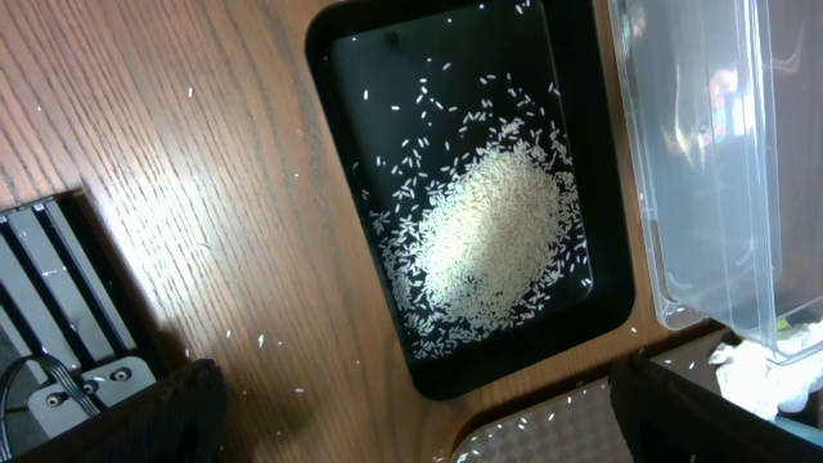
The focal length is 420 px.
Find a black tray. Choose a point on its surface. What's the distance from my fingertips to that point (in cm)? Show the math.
Where the fingertips would meet: pixel (411, 380), depth ≈ 9.5 cm
Black tray: pixel (373, 39), depth ≈ 27.7 cm
Forward = object depth - fingertip depth = 27.7 - 9.5 = 18.2 cm
Right of the fingertips ≈ -2.7 cm
Down from the fingertips ≈ -16.3 cm
Total distance = √(forward² + right² + down²) = √(18.2² + (-2.7)² + (-16.3)²) = 24.6 cm
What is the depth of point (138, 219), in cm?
27.0
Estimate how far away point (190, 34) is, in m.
0.255
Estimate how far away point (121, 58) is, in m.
0.250
